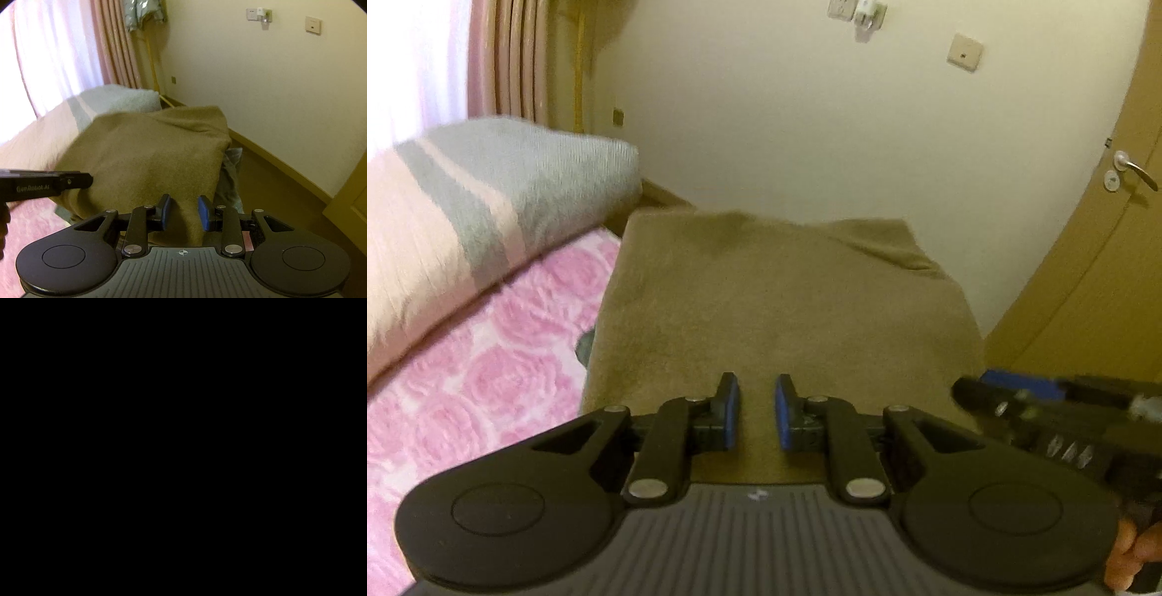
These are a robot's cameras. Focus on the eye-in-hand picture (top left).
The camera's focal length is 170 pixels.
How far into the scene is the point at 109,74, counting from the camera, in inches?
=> Maybe 59.4 inches.
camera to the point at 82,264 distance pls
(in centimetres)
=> Approximately 4.3 centimetres.
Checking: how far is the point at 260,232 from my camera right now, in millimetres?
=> Somewhere near 69 millimetres.
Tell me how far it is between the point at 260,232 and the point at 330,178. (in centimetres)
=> Approximately 121.6 centimetres.
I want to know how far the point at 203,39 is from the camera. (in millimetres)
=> 1211 millimetres or so.
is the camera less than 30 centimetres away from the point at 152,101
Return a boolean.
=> False
